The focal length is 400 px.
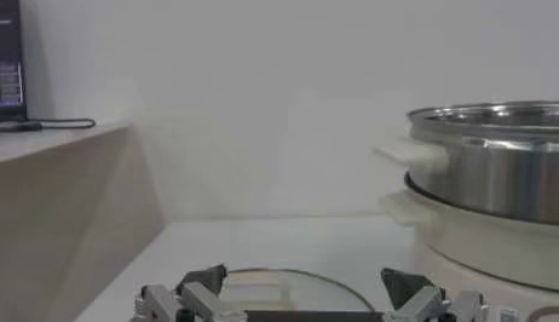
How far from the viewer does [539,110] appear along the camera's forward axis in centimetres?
50.3

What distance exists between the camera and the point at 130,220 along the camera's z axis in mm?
798

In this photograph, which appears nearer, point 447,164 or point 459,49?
point 447,164

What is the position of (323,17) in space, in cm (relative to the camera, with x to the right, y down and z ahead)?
(7.9, -25.3, 71.7)

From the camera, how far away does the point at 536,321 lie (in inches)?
12.27

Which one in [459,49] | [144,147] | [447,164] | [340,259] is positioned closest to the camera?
[447,164]

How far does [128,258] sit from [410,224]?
638 millimetres

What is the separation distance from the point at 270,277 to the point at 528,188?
33.3 cm

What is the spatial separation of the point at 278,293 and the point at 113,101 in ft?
1.647

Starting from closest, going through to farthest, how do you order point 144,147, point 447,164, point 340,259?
point 447,164 → point 340,259 → point 144,147

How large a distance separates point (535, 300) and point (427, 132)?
0.166m

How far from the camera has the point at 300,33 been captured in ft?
2.377

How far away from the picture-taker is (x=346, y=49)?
724 millimetres

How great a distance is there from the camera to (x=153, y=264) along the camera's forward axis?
0.594 metres

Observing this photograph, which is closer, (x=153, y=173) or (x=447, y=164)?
(x=447, y=164)

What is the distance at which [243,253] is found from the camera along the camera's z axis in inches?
24.19

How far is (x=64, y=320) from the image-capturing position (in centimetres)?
84.4

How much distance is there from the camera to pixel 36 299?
839mm

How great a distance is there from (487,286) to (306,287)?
224mm

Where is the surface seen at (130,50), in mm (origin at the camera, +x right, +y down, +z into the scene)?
(-274, -202, 748)

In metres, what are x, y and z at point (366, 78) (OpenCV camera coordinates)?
(0.157, -0.150, 0.730)

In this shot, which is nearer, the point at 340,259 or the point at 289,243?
the point at 340,259

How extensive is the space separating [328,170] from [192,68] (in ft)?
1.032
